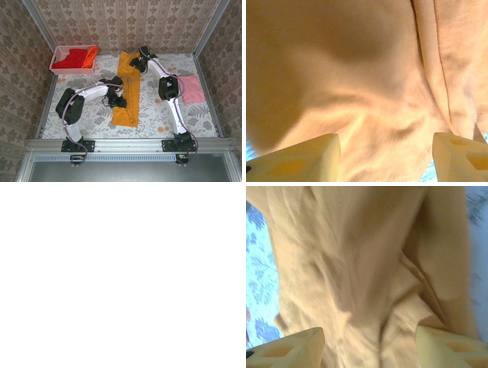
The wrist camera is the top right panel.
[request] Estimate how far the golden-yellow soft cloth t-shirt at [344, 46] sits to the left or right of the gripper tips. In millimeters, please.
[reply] left: 20
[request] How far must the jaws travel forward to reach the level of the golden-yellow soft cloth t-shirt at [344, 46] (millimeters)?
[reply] 23
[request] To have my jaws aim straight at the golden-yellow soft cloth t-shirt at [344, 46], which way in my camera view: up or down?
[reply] up
